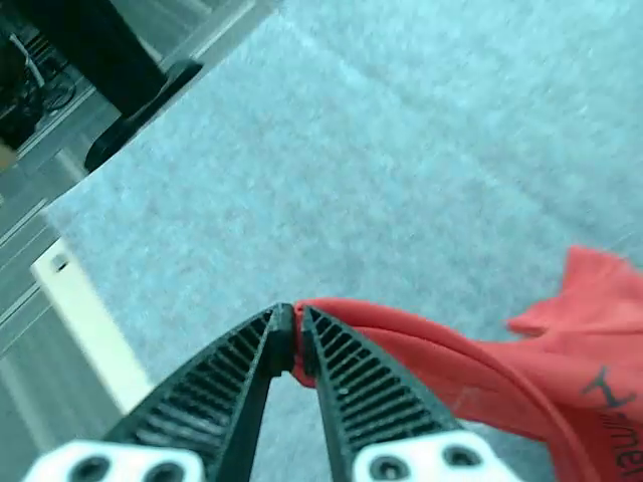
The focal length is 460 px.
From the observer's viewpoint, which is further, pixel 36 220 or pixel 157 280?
pixel 36 220

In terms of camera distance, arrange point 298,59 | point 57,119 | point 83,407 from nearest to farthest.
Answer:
point 298,59 < point 83,407 < point 57,119

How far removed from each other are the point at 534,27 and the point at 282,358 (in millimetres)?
415

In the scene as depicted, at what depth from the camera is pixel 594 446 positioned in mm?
215

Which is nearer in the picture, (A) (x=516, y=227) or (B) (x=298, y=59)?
(A) (x=516, y=227)

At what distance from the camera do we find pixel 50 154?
63.27 inches

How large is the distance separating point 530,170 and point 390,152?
111 mm

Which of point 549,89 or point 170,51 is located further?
point 170,51

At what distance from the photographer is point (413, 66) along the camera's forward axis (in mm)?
424

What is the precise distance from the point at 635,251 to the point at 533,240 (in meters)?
0.064

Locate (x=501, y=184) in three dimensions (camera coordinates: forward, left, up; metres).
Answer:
(0.358, -0.149, 0.041)

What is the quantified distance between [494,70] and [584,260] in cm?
18.6

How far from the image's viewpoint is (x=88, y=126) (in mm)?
1617

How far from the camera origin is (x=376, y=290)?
34.6 centimetres

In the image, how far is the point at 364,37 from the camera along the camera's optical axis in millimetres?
452

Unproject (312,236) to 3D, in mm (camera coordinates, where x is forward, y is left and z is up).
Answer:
(378, -2, 0)

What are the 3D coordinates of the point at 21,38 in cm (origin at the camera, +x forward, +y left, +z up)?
(179.7, 113.8, 77.8)

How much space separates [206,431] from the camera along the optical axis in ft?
0.276

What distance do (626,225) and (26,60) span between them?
2004 mm

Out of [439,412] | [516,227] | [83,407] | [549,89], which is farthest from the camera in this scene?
[83,407]

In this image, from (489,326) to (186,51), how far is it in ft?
5.355

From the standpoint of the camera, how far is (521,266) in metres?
0.329

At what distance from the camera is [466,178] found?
0.367 m
